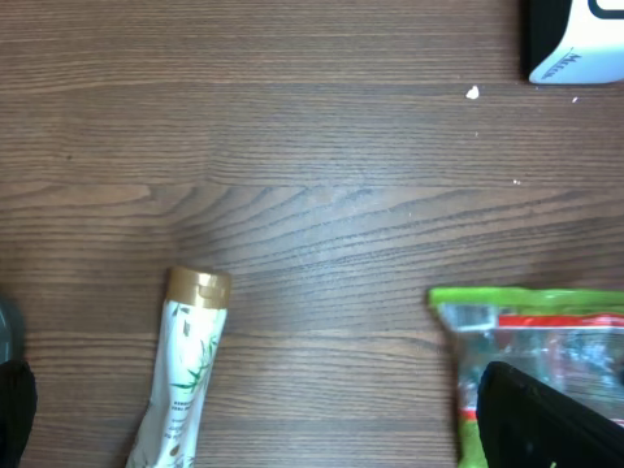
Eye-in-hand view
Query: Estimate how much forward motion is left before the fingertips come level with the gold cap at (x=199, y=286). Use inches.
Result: 7 in
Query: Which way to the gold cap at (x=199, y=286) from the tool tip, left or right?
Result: left
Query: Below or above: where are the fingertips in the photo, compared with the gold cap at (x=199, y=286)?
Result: below
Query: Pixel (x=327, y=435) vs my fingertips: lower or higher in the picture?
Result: lower
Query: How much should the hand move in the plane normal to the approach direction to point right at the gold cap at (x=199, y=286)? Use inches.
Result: left 1 in / down 4 in
